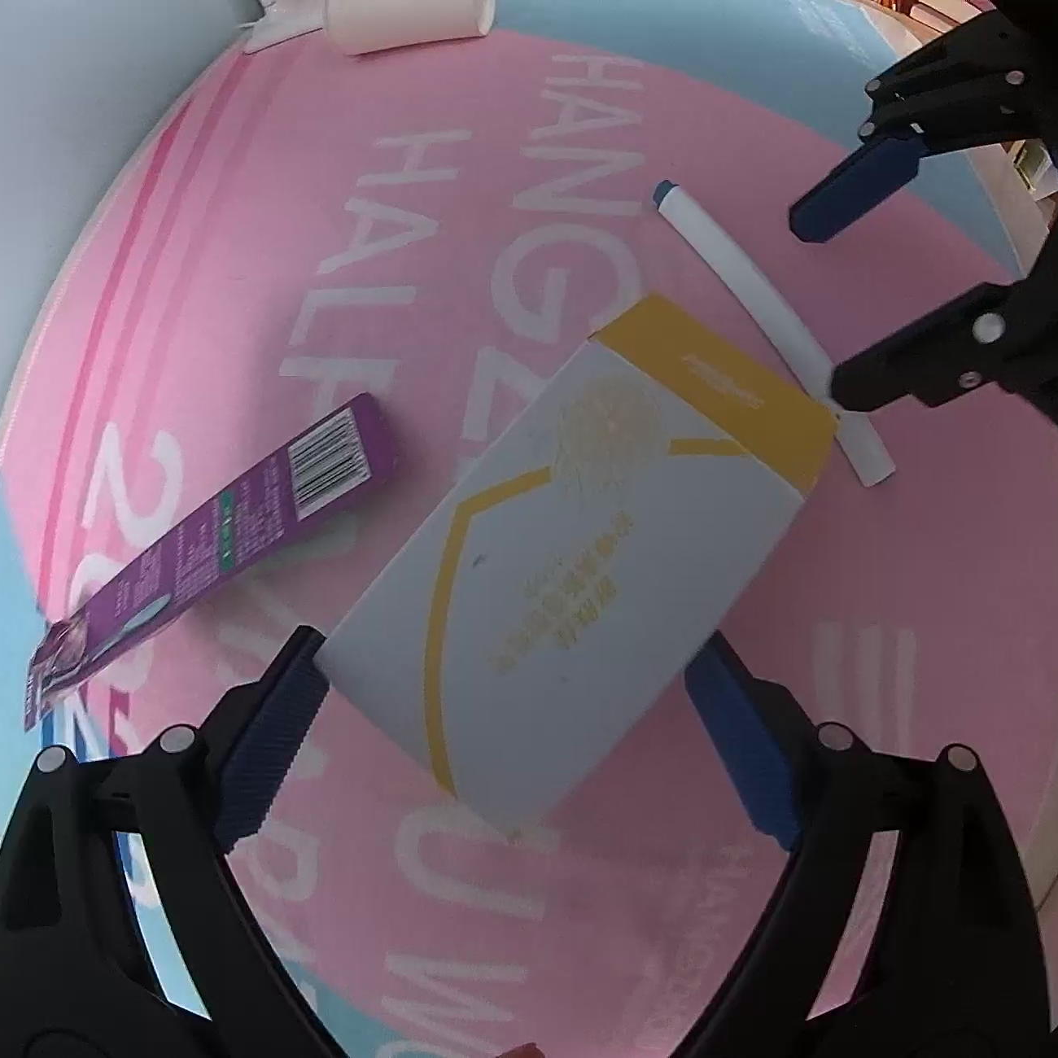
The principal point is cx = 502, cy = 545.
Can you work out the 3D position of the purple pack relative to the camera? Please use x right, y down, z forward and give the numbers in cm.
(-9.0, 1.6, 13.5)
